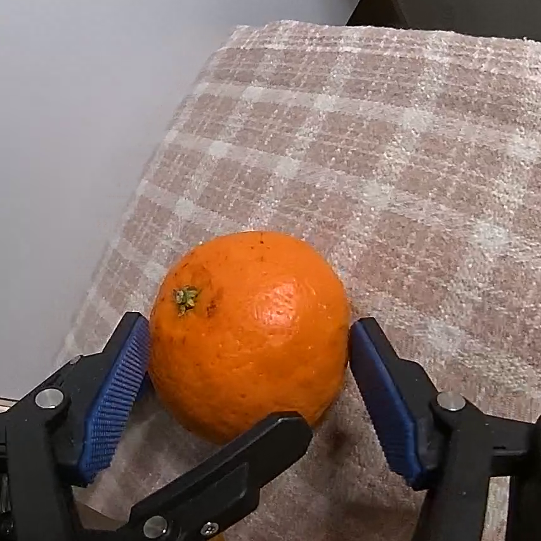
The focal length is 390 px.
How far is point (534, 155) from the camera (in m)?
0.114
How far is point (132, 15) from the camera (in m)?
0.234
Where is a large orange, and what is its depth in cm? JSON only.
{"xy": [251, 313], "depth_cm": 10.1}
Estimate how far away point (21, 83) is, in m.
0.202
